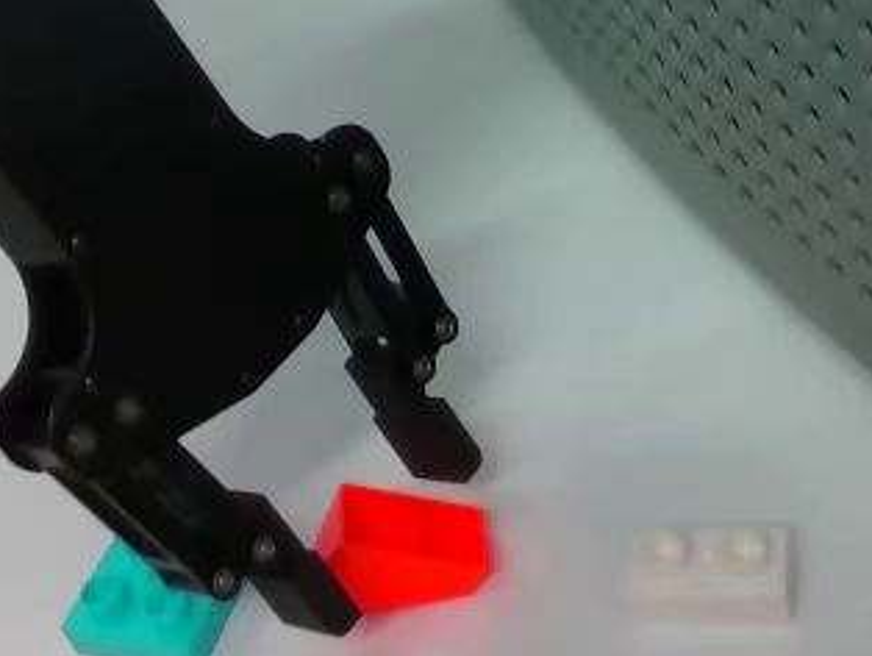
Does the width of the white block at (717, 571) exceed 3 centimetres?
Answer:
no
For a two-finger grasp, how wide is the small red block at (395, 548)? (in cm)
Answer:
about 2.3 centimetres
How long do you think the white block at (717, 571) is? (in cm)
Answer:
about 3.2 centimetres
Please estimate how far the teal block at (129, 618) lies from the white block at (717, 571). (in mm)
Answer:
about 125 millimetres
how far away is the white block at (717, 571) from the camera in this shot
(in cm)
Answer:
about 33.1 centimetres
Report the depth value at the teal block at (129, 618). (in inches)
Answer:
about 14.0 inches
